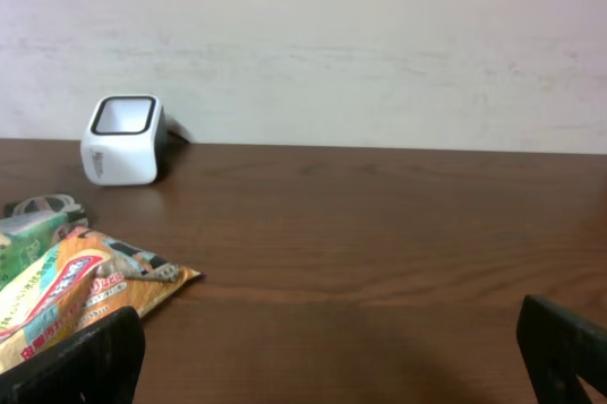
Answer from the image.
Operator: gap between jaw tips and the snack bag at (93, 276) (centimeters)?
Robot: 25.5 cm
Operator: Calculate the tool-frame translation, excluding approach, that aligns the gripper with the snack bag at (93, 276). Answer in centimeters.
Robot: left: 17.7 cm, then down: 9.7 cm
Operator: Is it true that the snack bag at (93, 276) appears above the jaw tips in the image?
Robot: yes
